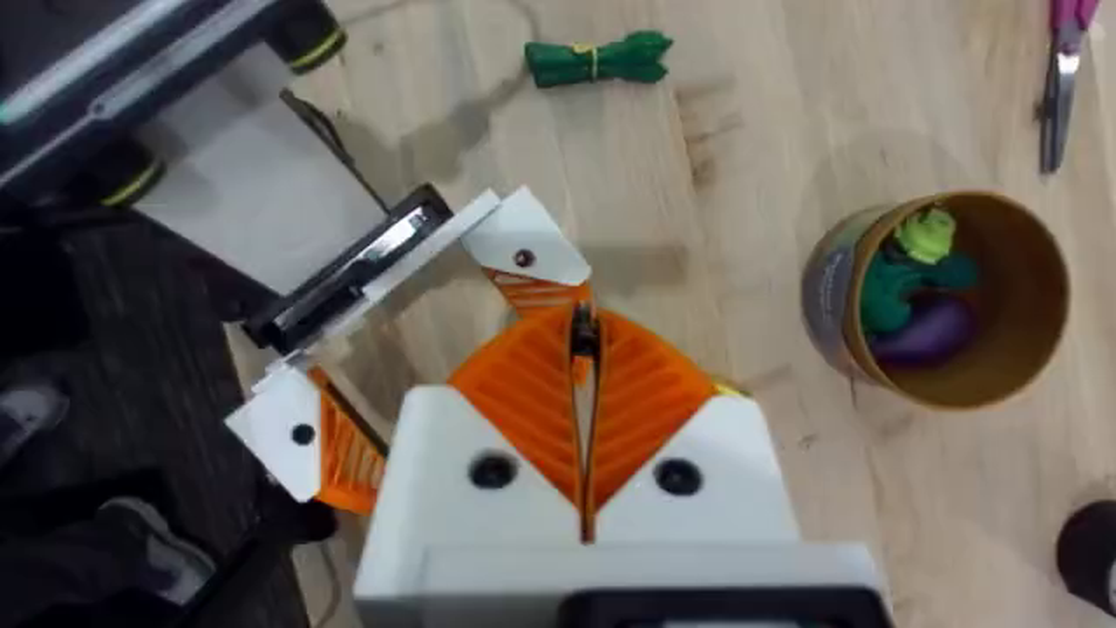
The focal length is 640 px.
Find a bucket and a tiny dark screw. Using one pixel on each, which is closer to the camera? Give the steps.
Bucket: at (1017, 302), depth ≈ 43.5 cm
Tiny dark screw: at (304, 433), depth ≈ 29.4 cm
Comparison: 29.4 < 43.5
Answer: tiny dark screw
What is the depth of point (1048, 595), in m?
0.53
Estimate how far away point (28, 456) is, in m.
1.29
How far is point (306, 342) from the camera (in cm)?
29.5
